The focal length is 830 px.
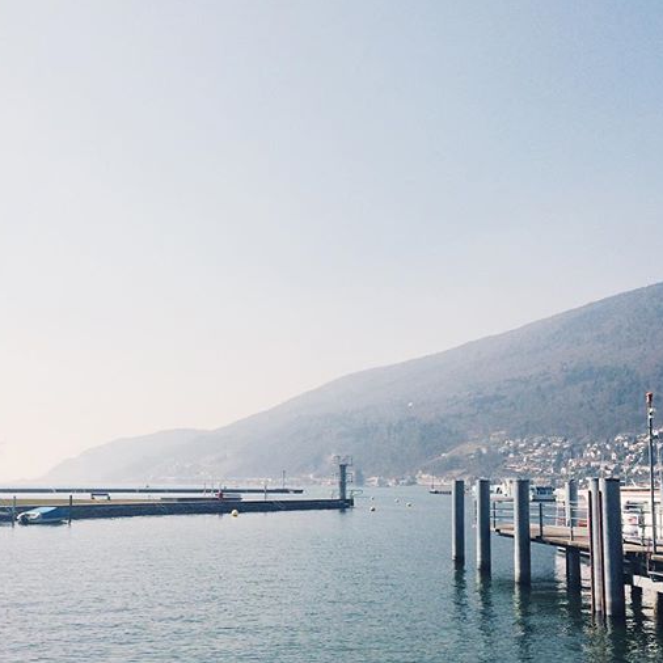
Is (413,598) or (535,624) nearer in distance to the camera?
(535,624)

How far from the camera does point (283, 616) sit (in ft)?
147

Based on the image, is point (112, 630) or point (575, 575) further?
point (575, 575)

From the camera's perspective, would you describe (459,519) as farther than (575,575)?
Yes

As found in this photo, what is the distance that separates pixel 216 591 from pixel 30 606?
1153 centimetres

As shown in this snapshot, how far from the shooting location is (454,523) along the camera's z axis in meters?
62.6

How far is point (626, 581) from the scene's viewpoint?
40.4 metres

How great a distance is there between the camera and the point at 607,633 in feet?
124

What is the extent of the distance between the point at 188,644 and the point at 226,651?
99.5 inches

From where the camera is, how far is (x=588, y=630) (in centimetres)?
3956

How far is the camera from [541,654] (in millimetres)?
35421

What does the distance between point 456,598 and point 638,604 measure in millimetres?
10442

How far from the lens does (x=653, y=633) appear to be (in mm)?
38435

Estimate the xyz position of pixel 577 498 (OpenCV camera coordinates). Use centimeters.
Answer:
(2088, 1425, 7018)

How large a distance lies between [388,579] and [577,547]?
1722 cm

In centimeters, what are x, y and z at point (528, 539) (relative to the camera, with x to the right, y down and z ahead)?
(1178, 1244, 4930)

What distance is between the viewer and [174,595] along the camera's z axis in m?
52.4

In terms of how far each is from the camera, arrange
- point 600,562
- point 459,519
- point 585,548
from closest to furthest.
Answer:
point 600,562 < point 585,548 < point 459,519

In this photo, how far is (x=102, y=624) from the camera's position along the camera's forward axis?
42.8 m

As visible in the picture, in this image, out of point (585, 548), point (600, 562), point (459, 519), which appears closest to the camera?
point (600, 562)

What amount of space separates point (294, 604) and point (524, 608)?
1333 centimetres

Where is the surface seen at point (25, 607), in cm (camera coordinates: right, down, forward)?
(-1790, 1619, 4862)

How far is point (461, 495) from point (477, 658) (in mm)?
25171
